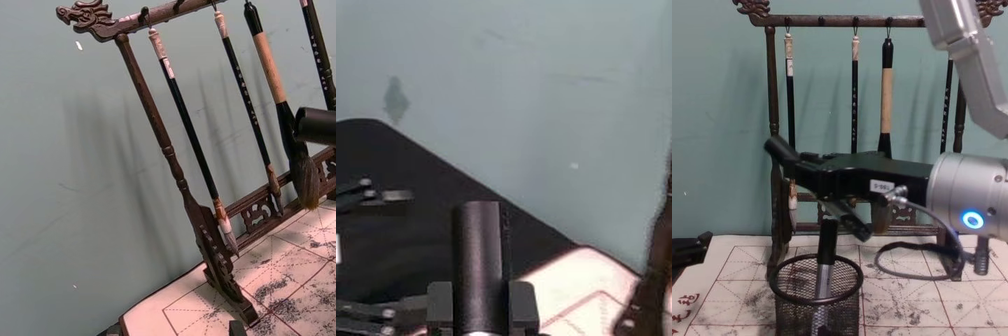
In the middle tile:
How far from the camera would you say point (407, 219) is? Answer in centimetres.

55.4 cm.

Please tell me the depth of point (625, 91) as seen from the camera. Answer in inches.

17.4 in.

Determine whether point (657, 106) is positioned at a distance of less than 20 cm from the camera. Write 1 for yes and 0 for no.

0

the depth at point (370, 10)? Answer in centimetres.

70.4 cm.

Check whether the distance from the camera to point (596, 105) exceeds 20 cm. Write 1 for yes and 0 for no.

1

